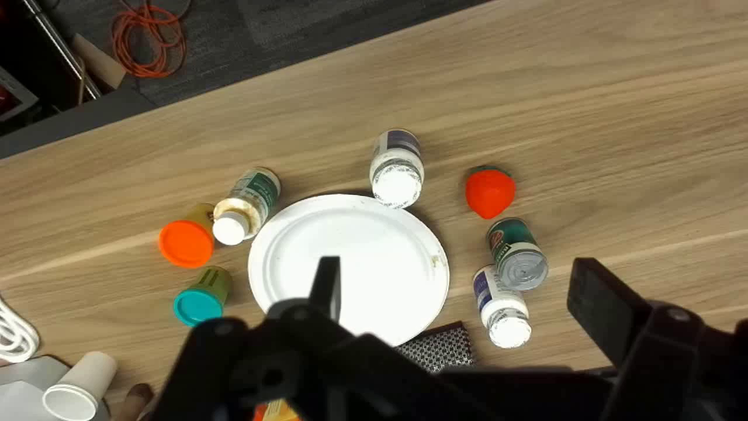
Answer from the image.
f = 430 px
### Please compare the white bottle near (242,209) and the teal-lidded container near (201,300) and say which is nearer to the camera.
The white bottle

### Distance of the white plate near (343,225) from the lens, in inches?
Approx. 18.0 inches

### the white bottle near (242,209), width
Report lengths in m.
Approx. 0.040 metres

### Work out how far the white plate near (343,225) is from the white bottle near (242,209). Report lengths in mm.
Approx. 122 millimetres

